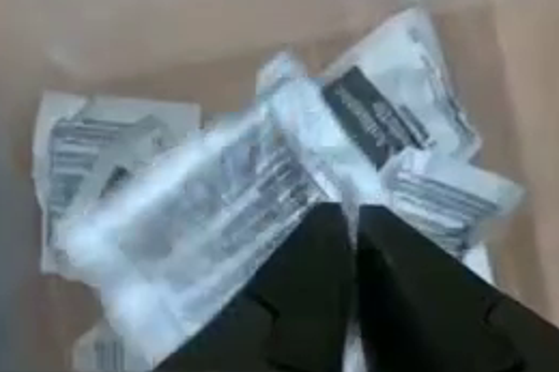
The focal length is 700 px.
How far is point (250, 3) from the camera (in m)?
0.244
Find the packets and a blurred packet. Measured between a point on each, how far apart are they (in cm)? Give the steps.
Packets: pixel (409, 142), depth ≈ 21.1 cm
Blurred packet: pixel (216, 173), depth ≈ 21.4 cm
Gap in the image plane ≈ 6.0 cm
Depth gap = 21.4 - 21.1 = 0.3 cm
Distance = √(gap in the image plane² + depth gap²) = √(6.0² + 0.3²) = 6.0 cm
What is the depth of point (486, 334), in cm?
6.7
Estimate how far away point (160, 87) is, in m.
0.240
